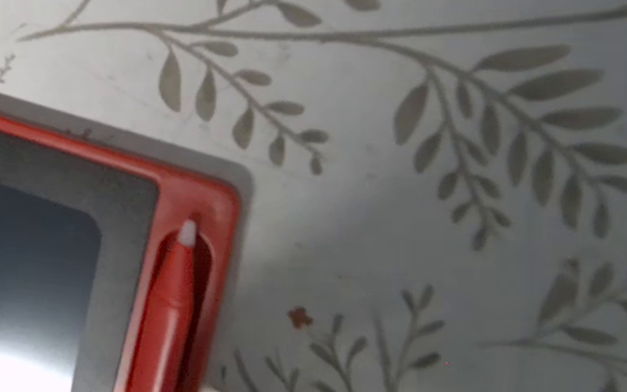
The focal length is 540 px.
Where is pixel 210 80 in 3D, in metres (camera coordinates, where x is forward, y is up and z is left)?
(0.099, 0.020, 0.019)

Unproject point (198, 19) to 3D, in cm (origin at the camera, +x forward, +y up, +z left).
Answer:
(9.7, 3.0, 2.1)

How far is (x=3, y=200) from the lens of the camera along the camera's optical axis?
0.322 feet

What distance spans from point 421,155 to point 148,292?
0.179 ft

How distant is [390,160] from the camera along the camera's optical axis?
103 millimetres

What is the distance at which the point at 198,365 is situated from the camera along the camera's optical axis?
10.6 centimetres

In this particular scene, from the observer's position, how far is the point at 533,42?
0.328ft

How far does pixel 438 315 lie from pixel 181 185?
50mm

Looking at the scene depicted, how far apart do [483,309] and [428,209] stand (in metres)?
0.019

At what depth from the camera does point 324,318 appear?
0.353 feet

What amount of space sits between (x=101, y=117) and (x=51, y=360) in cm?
4.8

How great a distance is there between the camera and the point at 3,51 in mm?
97

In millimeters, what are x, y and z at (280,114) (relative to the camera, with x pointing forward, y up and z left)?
(101, 14, 7)

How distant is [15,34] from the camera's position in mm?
96

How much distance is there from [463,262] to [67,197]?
0.239 feet

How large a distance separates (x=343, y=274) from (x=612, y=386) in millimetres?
46

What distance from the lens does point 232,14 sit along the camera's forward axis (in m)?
0.097

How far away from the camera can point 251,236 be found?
10.5cm
